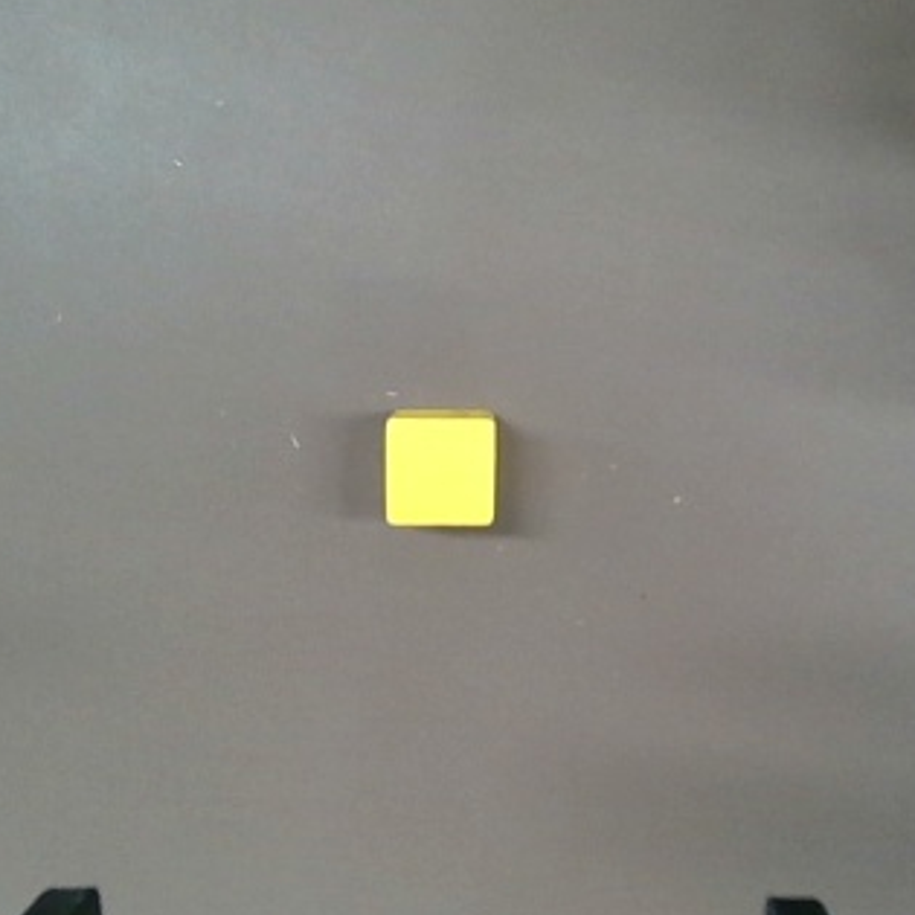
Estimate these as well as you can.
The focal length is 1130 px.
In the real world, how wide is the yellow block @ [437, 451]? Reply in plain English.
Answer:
I'd put it at 4.9 cm.
